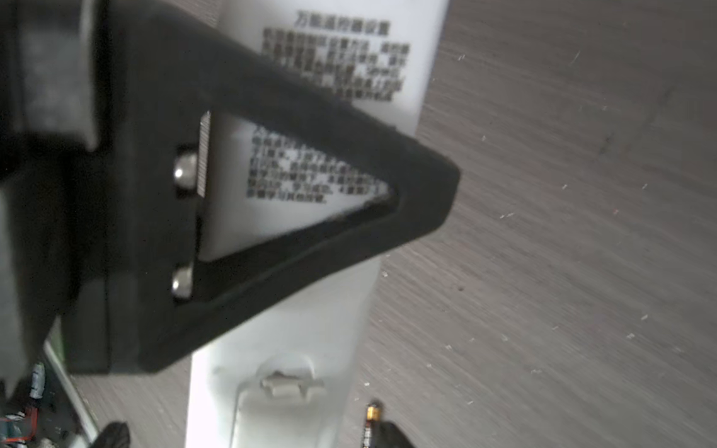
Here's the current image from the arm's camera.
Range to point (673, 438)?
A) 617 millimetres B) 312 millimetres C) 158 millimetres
B)

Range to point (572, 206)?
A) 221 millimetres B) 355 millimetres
B)

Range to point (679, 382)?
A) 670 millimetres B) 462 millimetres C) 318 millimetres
C)

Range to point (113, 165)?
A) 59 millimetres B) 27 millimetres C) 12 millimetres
A)

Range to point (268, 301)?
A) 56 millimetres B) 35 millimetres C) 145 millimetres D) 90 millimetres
D)

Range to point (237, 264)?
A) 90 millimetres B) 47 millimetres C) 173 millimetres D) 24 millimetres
A)

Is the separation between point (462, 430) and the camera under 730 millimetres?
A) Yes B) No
A)

